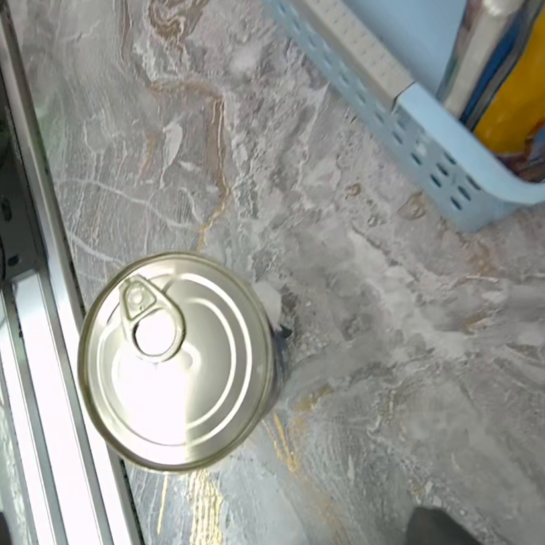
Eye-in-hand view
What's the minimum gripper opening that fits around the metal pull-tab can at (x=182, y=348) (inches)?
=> approximately 2.9 in
